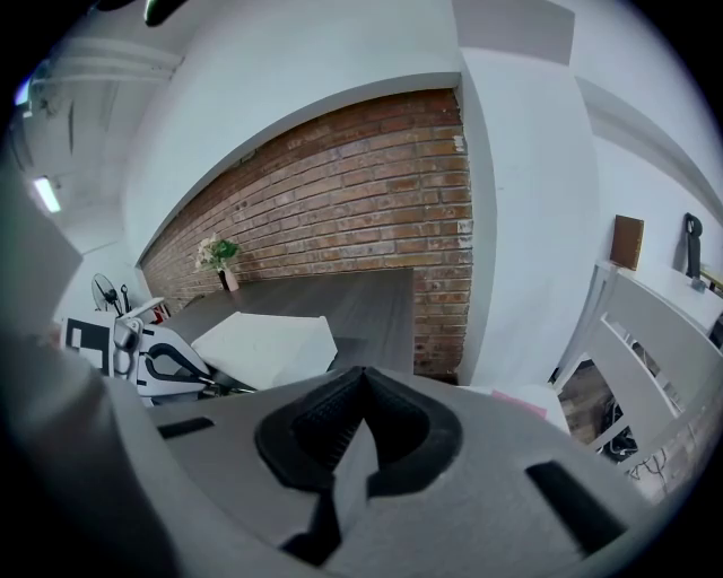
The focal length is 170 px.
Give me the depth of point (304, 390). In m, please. 0.07
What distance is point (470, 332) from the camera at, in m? 0.66
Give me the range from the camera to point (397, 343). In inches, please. 12
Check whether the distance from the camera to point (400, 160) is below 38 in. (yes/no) yes
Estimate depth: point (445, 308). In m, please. 0.71
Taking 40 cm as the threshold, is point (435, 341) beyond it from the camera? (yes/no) yes
